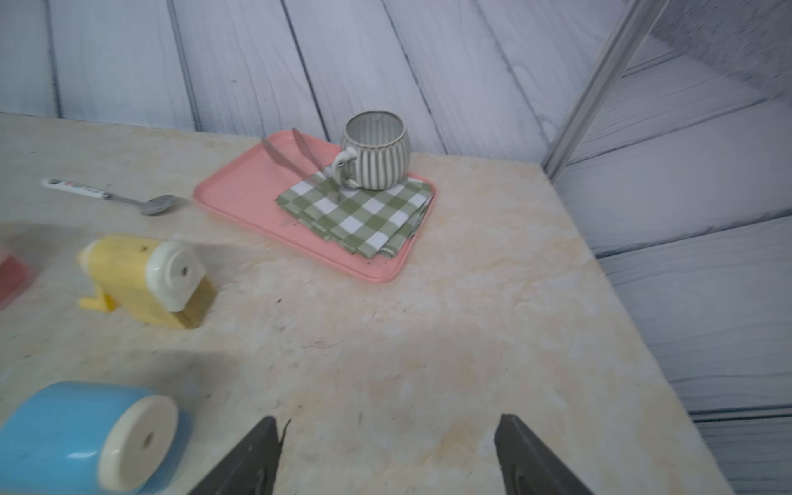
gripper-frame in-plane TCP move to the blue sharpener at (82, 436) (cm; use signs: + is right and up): (-17.9, -6.9)
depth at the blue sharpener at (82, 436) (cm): 15.9
